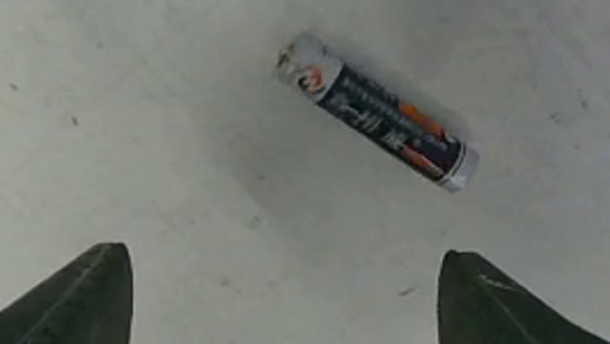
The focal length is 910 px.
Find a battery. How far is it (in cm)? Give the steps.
Location: (310, 67)
Endpoints: (285, 50), (469, 175)
Span in the image = sqrt((469 - 285)^2 + (175 - 50)^2) = 222 px
True span: about 4.4 cm
Depth = focal length * true span / span in the image = 910 * 4.4 / 222 = 18.0 cm
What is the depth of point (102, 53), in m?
0.171
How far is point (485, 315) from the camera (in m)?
0.114
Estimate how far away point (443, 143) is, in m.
0.173
